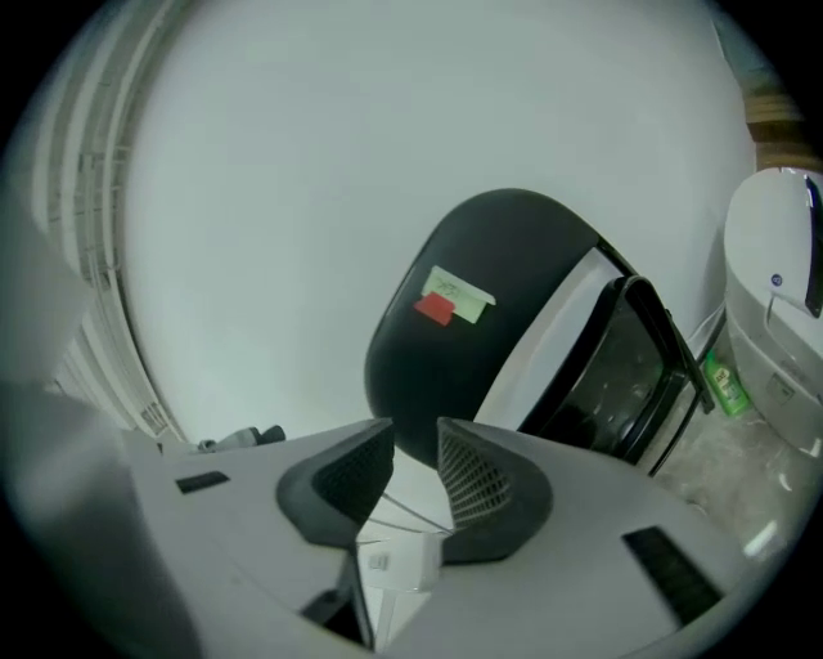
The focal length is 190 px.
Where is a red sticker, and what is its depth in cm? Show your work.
Location: (437, 306)
Opposite edges: (422, 299), (452, 317)
Apparent size = sqrt((452 - 422)^2 + (317 - 299)^2) = 35 px
Actual size: about 4.7 cm
Distance from the camera = focal length * actual size / apparent size = 190 * 4.7 / 35 = 25.5 cm
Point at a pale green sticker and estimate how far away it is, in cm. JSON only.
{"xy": [461, 294], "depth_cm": 25.2}
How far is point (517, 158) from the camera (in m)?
0.225
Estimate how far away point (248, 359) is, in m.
0.456
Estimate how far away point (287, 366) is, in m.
0.439
